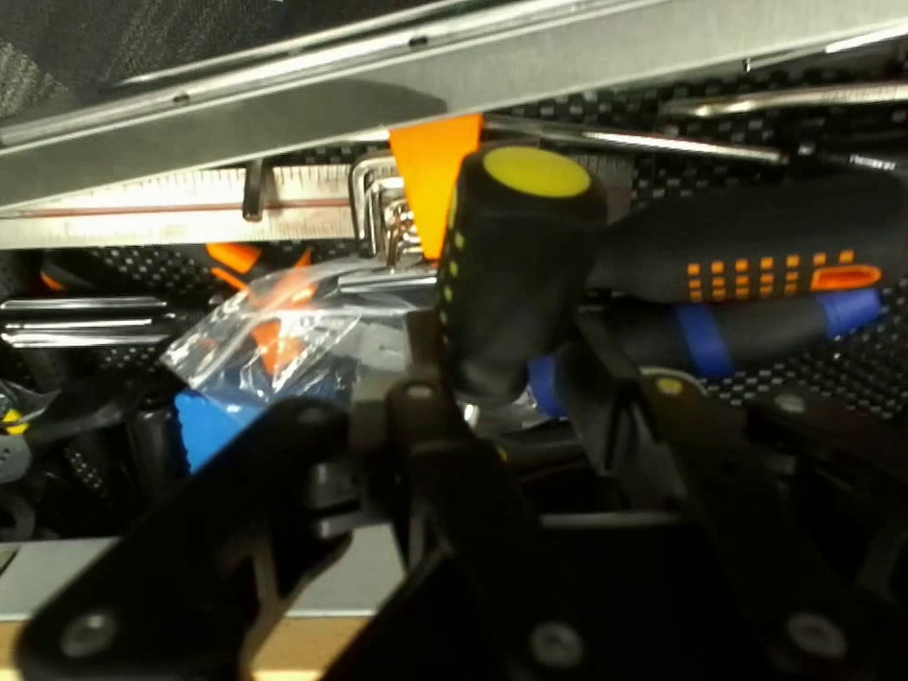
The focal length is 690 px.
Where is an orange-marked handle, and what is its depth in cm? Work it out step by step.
Location: (770, 247)
Edge pixels: (746, 188), (762, 299)
Size in the image = sqrt((762 - 746)^2 + (299 - 188)^2) = 112 px
True size ≈ 3.4 cm
Distance from the camera = focal length * true size / size in the image = 690 * 3.4 / 112 = 20.9 cm
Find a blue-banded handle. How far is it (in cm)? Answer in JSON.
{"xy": [704, 341], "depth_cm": 21.6}
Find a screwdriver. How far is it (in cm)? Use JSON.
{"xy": [529, 227], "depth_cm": 13.4}
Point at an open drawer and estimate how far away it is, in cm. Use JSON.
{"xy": [174, 137], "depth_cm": 19.6}
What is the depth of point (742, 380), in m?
0.276
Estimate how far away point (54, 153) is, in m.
0.205
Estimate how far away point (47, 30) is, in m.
1.022
